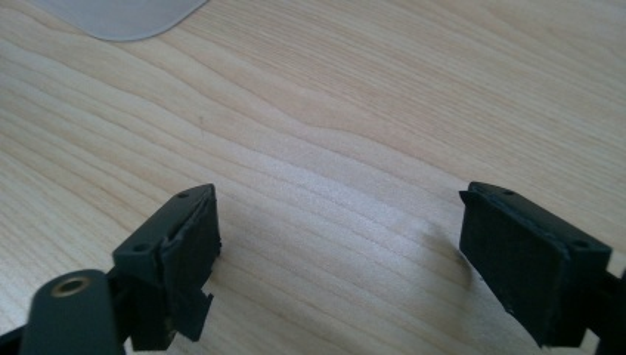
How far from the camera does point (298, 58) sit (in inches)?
5.66

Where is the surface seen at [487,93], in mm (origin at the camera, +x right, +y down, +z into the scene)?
(75, -36, 136)

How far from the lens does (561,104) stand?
13.4 cm

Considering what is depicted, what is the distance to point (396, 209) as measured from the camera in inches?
4.33

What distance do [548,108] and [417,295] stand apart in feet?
0.325

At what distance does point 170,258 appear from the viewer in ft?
0.198

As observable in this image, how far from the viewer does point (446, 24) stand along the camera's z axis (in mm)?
157

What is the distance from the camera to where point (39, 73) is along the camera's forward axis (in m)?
0.137

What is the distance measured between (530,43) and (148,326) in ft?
0.616

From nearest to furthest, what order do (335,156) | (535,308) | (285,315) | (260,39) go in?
1. (535,308)
2. (285,315)
3. (335,156)
4. (260,39)

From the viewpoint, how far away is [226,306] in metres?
0.094

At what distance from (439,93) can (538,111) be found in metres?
0.041

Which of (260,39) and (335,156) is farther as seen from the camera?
(260,39)

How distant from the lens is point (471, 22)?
158mm

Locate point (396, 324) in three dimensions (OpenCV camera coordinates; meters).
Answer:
(0.024, 0.043, 0.093)

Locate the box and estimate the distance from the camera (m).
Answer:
(121, 17), 0.155 m

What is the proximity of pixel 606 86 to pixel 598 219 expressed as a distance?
2.70 inches

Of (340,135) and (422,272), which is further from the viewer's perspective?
(340,135)
